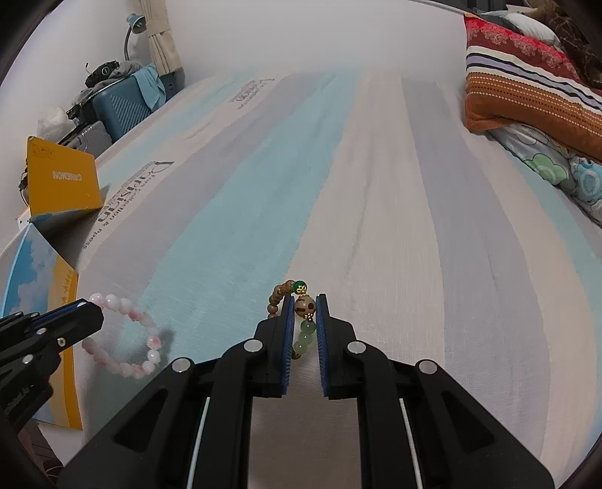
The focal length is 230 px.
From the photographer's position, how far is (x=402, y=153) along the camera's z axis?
0.371 meters

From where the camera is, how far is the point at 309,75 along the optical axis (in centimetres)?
72.4

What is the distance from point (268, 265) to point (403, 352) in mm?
145

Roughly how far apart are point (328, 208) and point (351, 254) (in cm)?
7.4

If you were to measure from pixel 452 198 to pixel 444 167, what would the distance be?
0.319 ft

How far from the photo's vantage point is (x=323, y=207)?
278 millimetres

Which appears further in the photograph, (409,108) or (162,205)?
(409,108)

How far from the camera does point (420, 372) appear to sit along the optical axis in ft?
0.206

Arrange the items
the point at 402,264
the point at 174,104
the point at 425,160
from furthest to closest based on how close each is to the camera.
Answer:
the point at 174,104, the point at 425,160, the point at 402,264

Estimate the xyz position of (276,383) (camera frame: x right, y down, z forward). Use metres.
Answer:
(-0.010, 0.045, 0.065)

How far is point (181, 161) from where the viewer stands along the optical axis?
1.315 feet

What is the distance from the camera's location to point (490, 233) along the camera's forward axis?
0.236 metres

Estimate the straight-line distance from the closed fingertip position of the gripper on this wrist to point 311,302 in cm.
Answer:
1.1

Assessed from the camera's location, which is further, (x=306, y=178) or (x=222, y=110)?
(x=222, y=110)

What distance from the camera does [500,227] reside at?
24.4 centimetres

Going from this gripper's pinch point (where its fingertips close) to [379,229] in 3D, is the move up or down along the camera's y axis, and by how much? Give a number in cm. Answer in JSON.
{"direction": "up", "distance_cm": 5.4}

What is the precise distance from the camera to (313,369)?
15.5 centimetres

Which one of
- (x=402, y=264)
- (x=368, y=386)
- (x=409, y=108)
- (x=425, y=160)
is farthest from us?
(x=409, y=108)

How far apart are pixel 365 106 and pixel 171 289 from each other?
23.92 inches

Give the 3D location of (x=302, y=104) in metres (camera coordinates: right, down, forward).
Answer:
(-0.015, -0.391, 0.557)

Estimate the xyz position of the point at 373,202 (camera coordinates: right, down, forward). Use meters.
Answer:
(0.082, -0.054, 0.281)

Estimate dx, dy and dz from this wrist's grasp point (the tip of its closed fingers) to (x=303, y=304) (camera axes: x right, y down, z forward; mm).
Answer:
(-3, -5, -10)

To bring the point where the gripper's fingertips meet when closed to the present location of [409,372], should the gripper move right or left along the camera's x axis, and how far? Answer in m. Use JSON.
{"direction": "right", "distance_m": 0.036}

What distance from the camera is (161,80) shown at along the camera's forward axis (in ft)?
2.466

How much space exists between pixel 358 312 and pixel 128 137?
0.877 meters

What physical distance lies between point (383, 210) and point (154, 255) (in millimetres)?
286

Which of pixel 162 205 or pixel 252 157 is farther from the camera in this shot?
pixel 252 157
